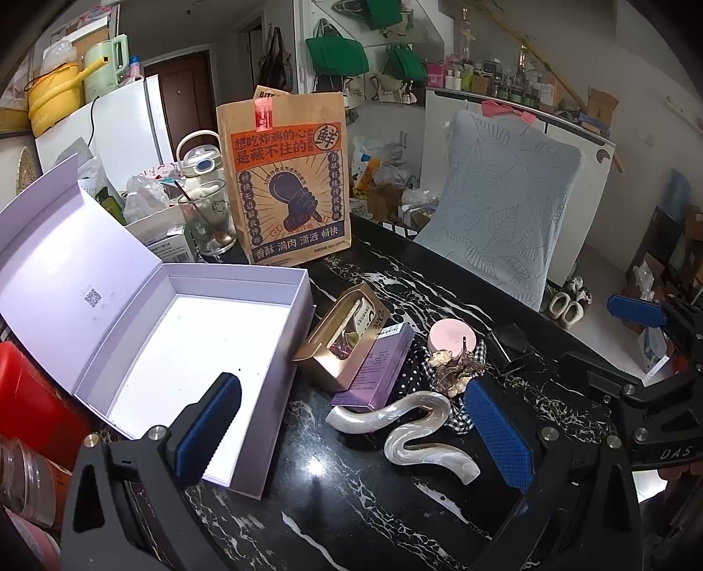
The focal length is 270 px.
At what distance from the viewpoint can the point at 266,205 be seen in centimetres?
30.5

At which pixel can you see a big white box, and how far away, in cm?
(281, 395), 22.1 cm

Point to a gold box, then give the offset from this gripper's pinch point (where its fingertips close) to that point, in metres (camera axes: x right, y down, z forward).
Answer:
(342, 338), offset (-0.007, 0.001, 0.101)

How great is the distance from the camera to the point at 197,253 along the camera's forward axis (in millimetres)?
404

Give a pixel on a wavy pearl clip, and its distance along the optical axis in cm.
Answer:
(409,435), 17.4 cm

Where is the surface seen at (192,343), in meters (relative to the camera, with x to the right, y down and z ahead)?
(-0.188, 0.055, 0.279)

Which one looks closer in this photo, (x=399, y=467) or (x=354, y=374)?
(x=399, y=467)

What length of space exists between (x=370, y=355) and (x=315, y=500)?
5.45 inches

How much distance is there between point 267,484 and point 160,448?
164mm

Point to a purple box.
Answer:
(378, 369)

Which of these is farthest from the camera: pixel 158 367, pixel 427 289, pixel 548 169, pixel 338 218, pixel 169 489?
pixel 548 169

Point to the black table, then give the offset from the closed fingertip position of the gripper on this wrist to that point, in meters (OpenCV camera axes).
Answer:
(351, 491), offset (0.001, 0.120, 0.044)

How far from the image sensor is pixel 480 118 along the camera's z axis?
655 mm

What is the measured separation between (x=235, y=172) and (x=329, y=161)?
119 millimetres

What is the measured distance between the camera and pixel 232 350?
27.3cm

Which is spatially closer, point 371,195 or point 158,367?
point 158,367

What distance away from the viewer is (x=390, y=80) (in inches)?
70.34

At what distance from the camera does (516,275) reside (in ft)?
2.316

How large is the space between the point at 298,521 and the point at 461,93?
6.010ft

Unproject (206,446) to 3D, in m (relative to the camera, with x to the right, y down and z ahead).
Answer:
(-0.049, 0.051, 0.072)

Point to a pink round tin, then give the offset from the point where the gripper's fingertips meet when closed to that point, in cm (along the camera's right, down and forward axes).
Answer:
[450,336], offset (10.1, 0.4, 12.8)

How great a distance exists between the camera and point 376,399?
0.637ft

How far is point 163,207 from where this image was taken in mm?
382
